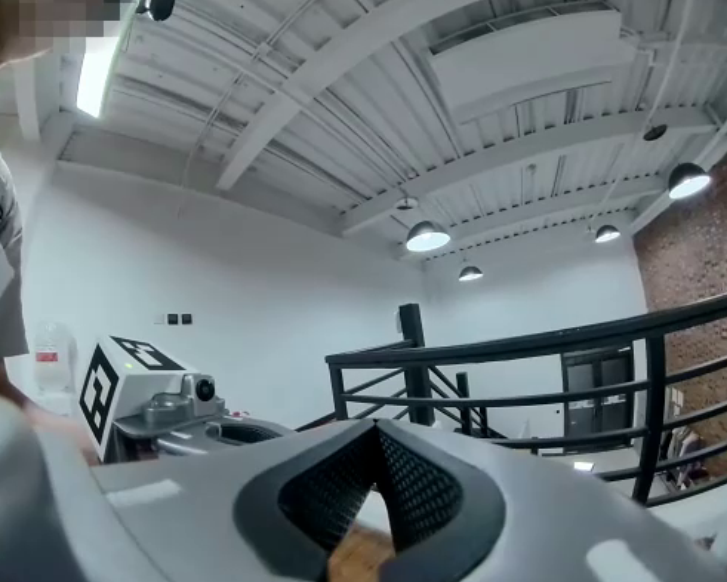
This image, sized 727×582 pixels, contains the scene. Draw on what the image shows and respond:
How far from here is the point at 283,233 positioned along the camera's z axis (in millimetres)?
2700

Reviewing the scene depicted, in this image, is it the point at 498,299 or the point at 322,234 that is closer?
the point at 322,234

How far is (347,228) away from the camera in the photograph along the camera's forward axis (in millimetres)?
3462

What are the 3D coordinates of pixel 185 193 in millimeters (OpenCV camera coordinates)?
(-1730, -968, 1807)

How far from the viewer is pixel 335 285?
3.290 meters

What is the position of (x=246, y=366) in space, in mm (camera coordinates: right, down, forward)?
(-1176, 736, 2041)

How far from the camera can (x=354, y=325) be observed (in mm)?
3460

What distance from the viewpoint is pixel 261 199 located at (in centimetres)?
249.7

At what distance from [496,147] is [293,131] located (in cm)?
222.5

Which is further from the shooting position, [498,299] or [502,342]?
[498,299]

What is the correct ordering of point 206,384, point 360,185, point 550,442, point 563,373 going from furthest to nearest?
point 563,373 → point 360,185 → point 550,442 → point 206,384

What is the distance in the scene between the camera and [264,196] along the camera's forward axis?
8.321 ft

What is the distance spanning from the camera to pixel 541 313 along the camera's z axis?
4.416m

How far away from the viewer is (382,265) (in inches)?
174.12

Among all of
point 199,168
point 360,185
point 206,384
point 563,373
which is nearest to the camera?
point 206,384

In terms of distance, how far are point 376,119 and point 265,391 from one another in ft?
9.665

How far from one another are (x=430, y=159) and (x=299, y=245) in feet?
6.439

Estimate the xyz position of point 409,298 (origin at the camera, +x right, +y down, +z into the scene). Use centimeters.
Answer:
(106.4, 16.6, 512.2)

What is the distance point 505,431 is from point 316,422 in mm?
4855

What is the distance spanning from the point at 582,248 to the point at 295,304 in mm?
6297

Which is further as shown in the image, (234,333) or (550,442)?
(234,333)

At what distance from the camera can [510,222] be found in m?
3.655

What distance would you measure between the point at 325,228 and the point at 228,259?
61.10 inches
